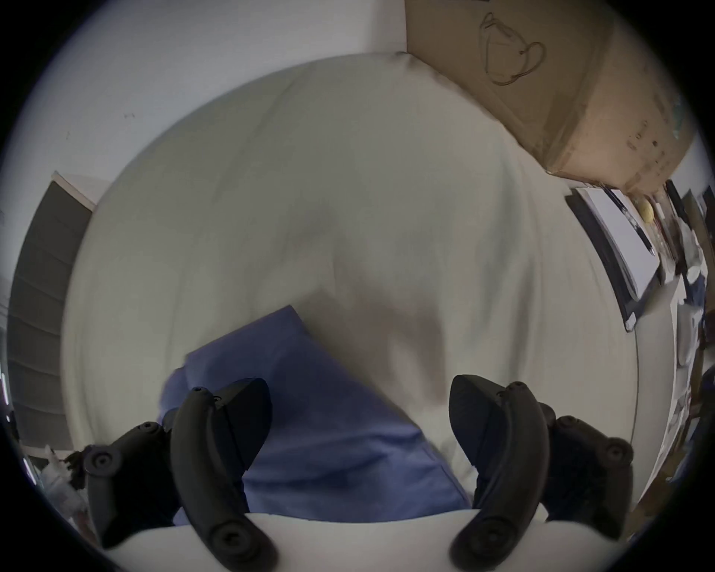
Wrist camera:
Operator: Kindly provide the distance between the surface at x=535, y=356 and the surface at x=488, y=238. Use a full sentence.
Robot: Going straight from the surface at x=535, y=356 to the surface at x=488, y=238 covers 91 millimeters.
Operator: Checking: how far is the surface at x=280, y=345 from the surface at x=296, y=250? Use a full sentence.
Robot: Measured in 3D, the distance from the surface at x=280, y=345 to the surface at x=296, y=250 is 65 millimeters.
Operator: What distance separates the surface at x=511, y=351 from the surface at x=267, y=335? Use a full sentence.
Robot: The vector from the surface at x=511, y=351 to the surface at x=267, y=335 has a length of 154 millimeters.
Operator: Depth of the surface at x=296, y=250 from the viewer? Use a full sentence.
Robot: The distance from the camera to the surface at x=296, y=250 is 143 millimeters.
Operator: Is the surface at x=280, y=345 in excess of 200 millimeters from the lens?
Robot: No.
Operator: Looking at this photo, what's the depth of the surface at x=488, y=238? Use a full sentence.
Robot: Relative to the camera, the surface at x=488, y=238 sits at a depth of 134 millimeters.
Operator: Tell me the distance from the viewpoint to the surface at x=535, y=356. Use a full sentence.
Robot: The camera sees the surface at x=535, y=356 at a depth of 104 millimeters.
